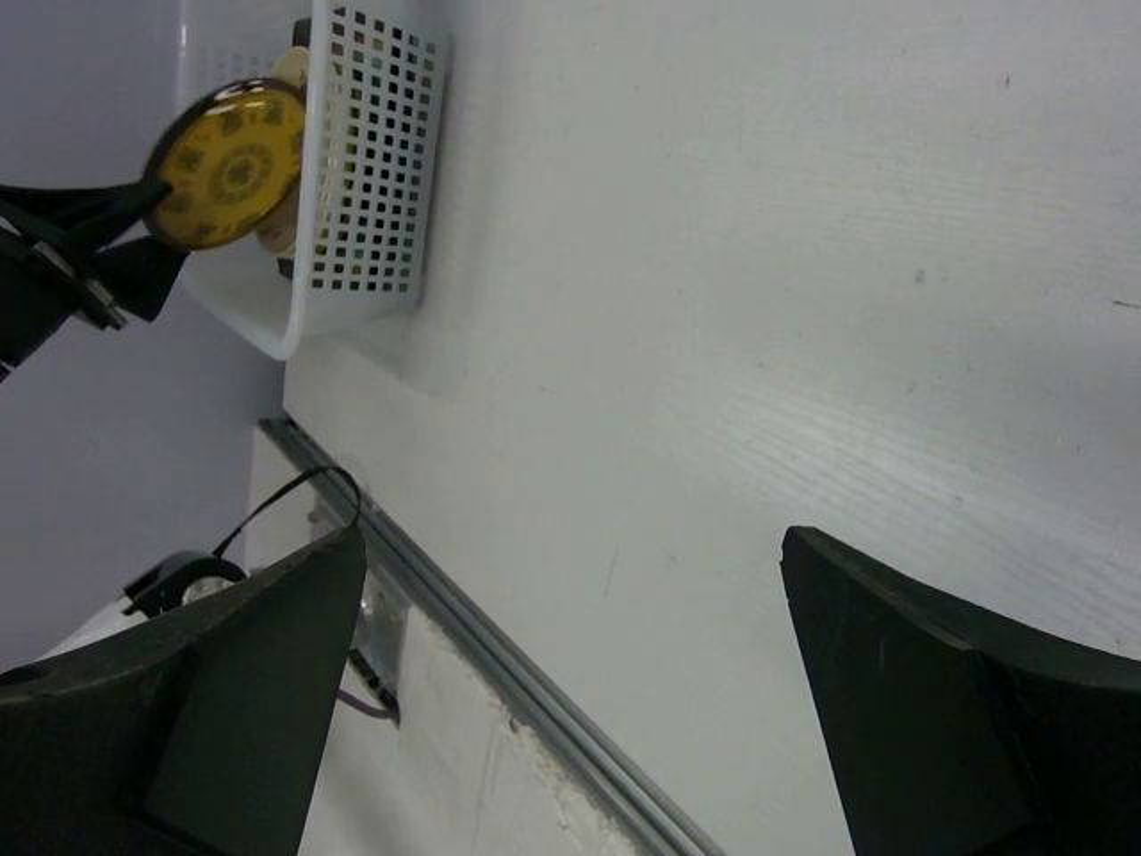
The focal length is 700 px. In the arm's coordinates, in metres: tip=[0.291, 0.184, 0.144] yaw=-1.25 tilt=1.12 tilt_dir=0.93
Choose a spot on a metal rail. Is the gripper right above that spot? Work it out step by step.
Metal rail: at (541, 705)
Going straight down, the gripper lands at: (908, 492)
Offset right in the image ≈ -0.223 m
Offset up in the image ≈ -0.144 m
Image right, in the arm's axes = (cos(yaw), sin(yaw)) = (cos(-1.25), sin(-1.25)) = (0.315, -0.949)
Image up, in the arm's axes = (-sin(yaw), cos(yaw)) = (0.949, 0.315)
Move = offset right × image right + offset up × image up = -0.223 × (0.315, -0.949) + (-0.144) × (0.949, 0.315) = (-0.207, 0.166) m
Goal = tip + move = (0.291, 0.184) + (-0.207, 0.166) = (0.084, 0.350) m
Distance to move = √((-0.207)² + 0.166²) = 0.265 m
Lined up (within 0.02 m)? 0.265 ≥ 0.02, so no
